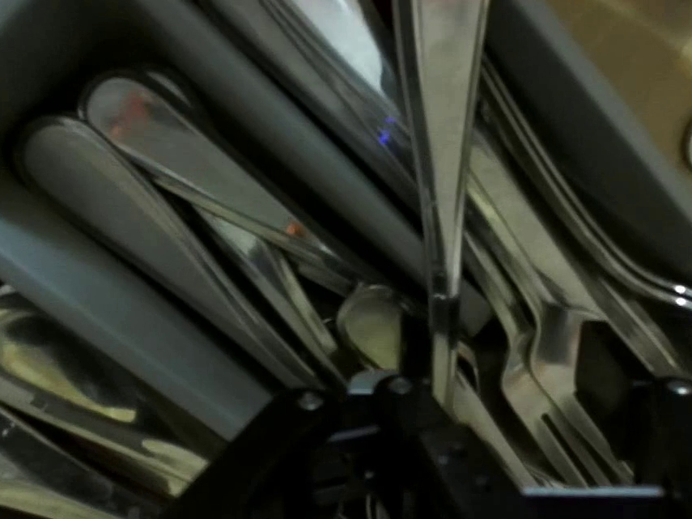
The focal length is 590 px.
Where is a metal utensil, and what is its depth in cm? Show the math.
Position in the image: (68, 160)
Opposite edges: (30, 128), (309, 366)
Span in pixels = √((309 - 30)² + (366 - 128)²) = 367 px
Real span ≈ 9.1 cm
Depth = focal length · real span / span in pixels = 590 · 9.1 / 367 = 14.6 cm
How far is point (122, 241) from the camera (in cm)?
15.3
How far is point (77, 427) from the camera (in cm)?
14.1
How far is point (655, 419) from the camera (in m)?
0.116
